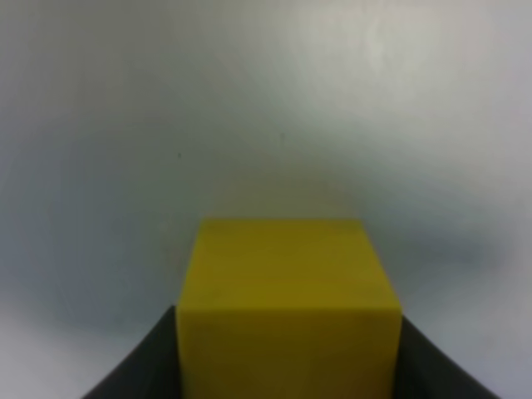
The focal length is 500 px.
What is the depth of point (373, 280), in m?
0.108
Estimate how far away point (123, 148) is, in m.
0.121
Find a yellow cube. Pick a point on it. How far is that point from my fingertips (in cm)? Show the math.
Where the fingertips would meet: pixel (284, 325), depth ≈ 12.4 cm
Yellow cube: pixel (288, 307), depth ≈ 9.8 cm
Ahead = object depth - fingertip depth = 9.8 - 12.4 = -2.6 cm
Right of the fingertips ≈ 0.0 cm
Down from the fingertips ≈ -1.0 cm
Total distance = √(ahead² + right² + down²) = √((-2.6)² + 0.0² + (-1.0)²) = 2.8 cm
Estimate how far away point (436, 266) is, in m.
0.139
